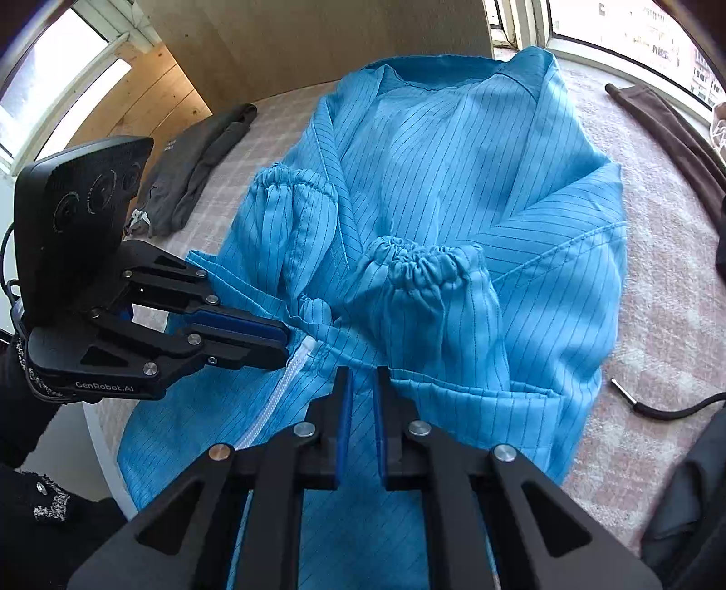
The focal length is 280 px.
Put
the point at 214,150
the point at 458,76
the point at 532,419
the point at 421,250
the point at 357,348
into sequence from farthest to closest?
1. the point at 214,150
2. the point at 458,76
3. the point at 357,348
4. the point at 421,250
5. the point at 532,419

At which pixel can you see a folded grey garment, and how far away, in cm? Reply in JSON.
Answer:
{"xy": [195, 172], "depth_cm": 30.2}

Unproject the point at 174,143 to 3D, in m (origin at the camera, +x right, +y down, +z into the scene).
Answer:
(-0.340, -0.288, 0.352)

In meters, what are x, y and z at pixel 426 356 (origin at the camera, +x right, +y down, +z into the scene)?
(0.025, 0.021, 0.110)

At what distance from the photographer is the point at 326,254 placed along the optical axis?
0.490 feet

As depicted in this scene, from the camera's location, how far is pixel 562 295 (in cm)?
9.5

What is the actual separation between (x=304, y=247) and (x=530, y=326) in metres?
0.12

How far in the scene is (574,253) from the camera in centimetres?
9.3

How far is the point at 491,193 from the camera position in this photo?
14.7 cm

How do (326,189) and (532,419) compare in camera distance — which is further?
(326,189)

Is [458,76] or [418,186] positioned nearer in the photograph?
[418,186]

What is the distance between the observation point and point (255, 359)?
13.7cm

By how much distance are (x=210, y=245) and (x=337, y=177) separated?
15.4cm

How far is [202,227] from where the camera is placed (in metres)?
0.26

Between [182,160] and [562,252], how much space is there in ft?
1.46

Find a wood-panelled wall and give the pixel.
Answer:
(150, 100)

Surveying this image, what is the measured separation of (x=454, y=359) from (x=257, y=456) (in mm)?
78

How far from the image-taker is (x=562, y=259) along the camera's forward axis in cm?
9.5

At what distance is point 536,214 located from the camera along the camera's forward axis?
0.366 ft
